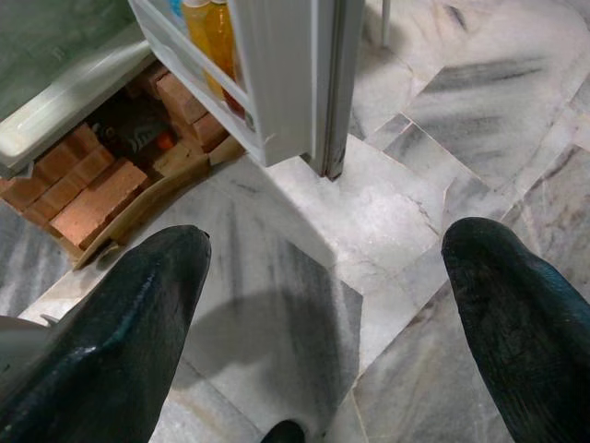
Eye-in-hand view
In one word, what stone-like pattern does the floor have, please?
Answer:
Marbled
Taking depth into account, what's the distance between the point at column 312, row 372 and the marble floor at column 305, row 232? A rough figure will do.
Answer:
28 centimetres.
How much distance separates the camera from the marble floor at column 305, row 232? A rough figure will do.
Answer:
81 centimetres.
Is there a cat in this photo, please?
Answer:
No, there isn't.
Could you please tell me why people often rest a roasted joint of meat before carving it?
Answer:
Resting helps the meat keep its juices when it is cut.
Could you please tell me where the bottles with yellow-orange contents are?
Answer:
They are in the rack of the open white door.
